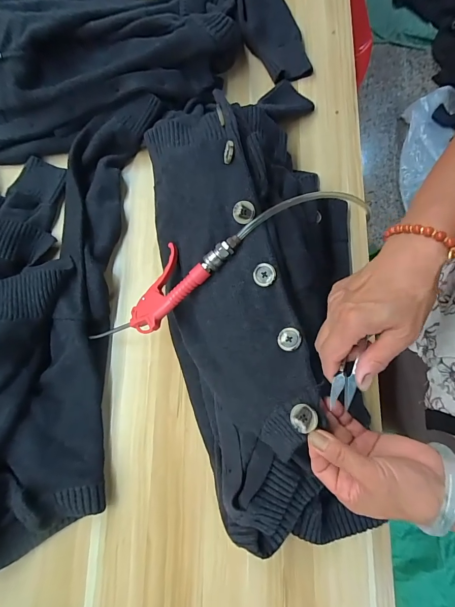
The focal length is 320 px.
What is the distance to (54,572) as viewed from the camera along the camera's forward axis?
0.458 metres

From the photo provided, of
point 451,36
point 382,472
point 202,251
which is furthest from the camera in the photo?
point 451,36

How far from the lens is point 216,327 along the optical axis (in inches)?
15.65

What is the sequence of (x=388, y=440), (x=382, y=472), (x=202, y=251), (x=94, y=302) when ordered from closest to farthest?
1. (x=382, y=472)
2. (x=388, y=440)
3. (x=202, y=251)
4. (x=94, y=302)

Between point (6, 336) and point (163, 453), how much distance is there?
0.269 metres

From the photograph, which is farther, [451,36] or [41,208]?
[451,36]

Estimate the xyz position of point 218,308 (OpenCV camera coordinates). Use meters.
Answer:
(-0.011, 0.006, 0.394)

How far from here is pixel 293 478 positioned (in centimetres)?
39.4

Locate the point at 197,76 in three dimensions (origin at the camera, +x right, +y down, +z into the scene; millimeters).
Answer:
(-49, -374, 525)

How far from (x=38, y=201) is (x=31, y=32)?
23.5 centimetres

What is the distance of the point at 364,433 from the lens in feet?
1.048

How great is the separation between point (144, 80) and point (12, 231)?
31.3 centimetres

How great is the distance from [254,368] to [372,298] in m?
0.152

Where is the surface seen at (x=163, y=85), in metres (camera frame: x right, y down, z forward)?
(-0.102, -0.345, 0.504)

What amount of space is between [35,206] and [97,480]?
16.86 inches

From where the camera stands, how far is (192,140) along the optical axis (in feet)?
1.429

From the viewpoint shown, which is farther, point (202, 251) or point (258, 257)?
point (202, 251)

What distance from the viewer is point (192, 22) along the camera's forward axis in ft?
1.655

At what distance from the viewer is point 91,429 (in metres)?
0.450

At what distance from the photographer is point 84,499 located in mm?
424

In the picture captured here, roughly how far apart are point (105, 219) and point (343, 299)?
39.7 centimetres

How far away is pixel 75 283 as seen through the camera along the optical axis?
468mm

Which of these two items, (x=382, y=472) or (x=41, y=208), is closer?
(x=382, y=472)
